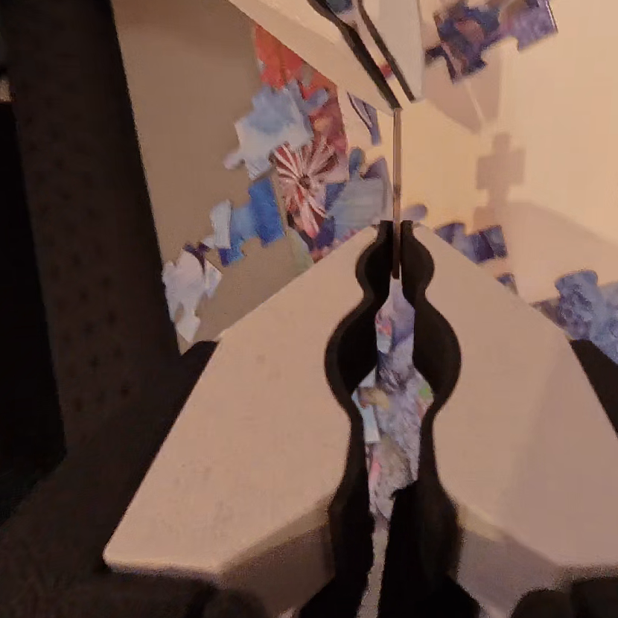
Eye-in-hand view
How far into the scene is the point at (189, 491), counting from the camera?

around 75 millimeters

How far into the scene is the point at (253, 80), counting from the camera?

around 321 millimeters

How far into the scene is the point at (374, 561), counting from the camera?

around 275 millimeters

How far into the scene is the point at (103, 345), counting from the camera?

around 371 millimeters

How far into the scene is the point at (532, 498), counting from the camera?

around 69 millimeters

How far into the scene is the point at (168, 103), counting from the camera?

around 365 millimeters

